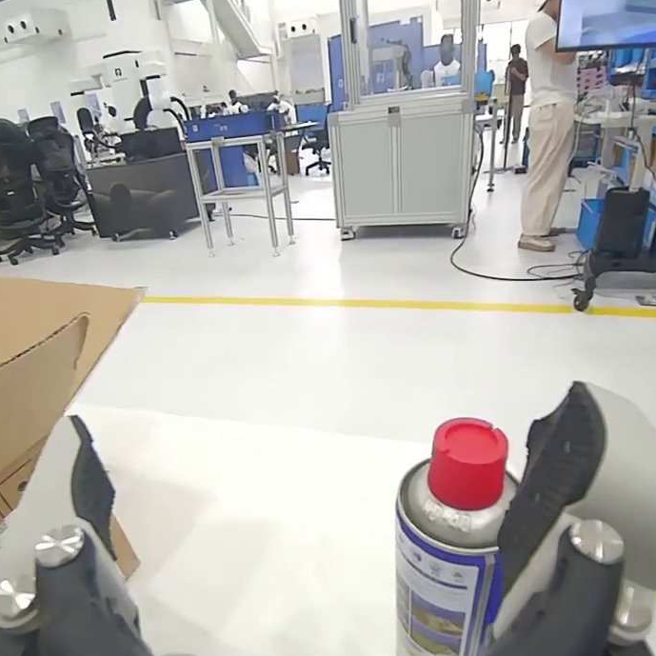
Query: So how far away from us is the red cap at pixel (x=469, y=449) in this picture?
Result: Roughly 8 inches from the viewpoint.
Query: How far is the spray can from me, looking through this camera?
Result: 8 inches or so.
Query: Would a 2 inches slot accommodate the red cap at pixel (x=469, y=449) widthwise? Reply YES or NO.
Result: YES
